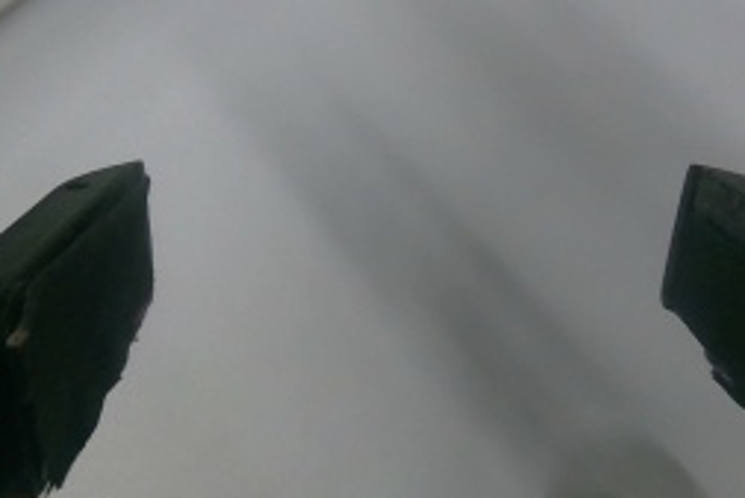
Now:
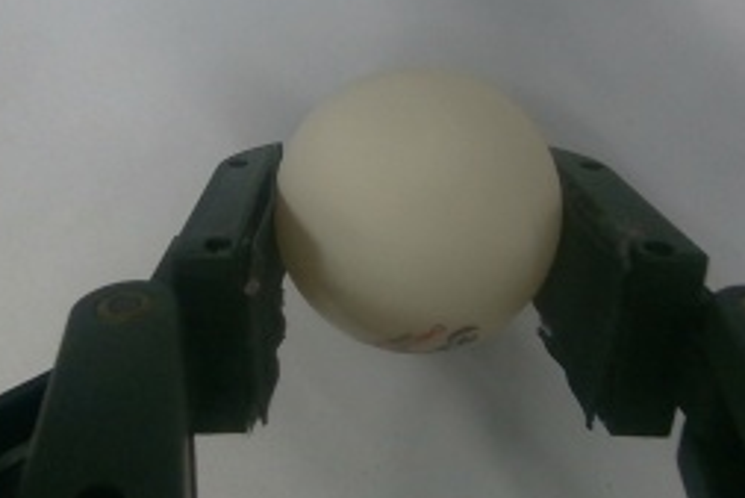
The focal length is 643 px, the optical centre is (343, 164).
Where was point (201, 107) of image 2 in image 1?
[389, 421]
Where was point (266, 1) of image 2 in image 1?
[440, 336]
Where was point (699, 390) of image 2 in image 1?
on the gripper
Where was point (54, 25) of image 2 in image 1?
[276, 349]
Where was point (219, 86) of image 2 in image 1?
[403, 404]
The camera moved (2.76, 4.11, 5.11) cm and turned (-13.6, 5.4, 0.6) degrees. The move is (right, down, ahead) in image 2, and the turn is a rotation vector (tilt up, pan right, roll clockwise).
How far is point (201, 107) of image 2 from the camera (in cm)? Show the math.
Same point in image 1: (389, 421)
Lens distortion: small
Corrected for the turn = (389, 421) rotated by (13.6, -5.4, -0.6) degrees = (329, 256)
Disparity in y = 256 − 107 = 149 px
Pixels from centre = 256 − 164 = 92 px
Depth = (focal length × move down − pixels from centre × move ahead) ÷ disparity = (643 × 4.11 − 92 × 5.11) ÷ 149 = (2642.73 − 470.12) ÷ 149 = 2172.61 ÷ 149 = 14.6 cm
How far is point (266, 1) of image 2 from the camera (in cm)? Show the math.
Same point in image 1: (440, 336)
Lens distortion: small
Corrected for the turn = (440, 336) rotated by (13.6, -5.4, -0.6) degrees = (377, 178)
Disparity in y = 178 − 1 = 177 px
Pixels from centre = 178 − 164 = 14 px
Depth = (focal length × move down − pixels from centre × move ahead) ÷ disparity = (643 × 4.11 − 14 × 5.11) ÷ 177 = (2642.73 − 71.54) ÷ 177 = 2571.19 ÷ 177 = 14.5 cm
